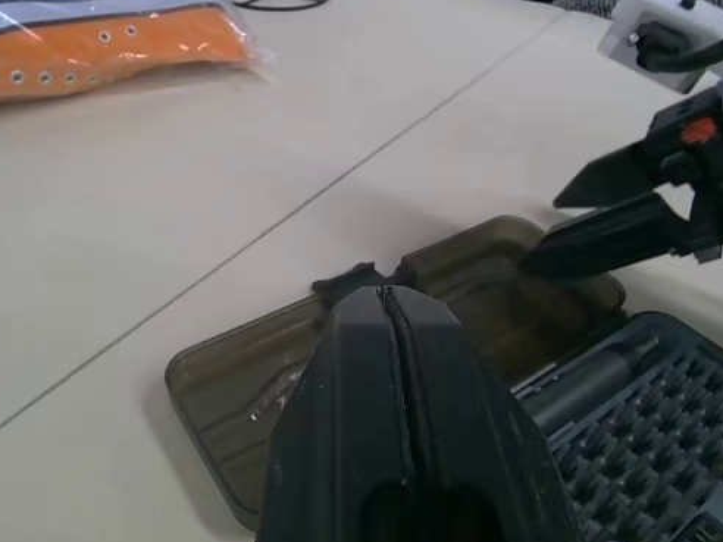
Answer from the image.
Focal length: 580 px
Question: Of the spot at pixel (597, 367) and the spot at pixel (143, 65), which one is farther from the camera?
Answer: spot at pixel (143, 65)

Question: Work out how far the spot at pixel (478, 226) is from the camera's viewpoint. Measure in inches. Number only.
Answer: 12.1

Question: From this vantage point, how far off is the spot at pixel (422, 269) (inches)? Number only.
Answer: 10.9

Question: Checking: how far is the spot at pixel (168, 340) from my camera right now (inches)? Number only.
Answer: 9.7

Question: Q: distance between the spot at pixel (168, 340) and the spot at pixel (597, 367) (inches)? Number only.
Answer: 6.9

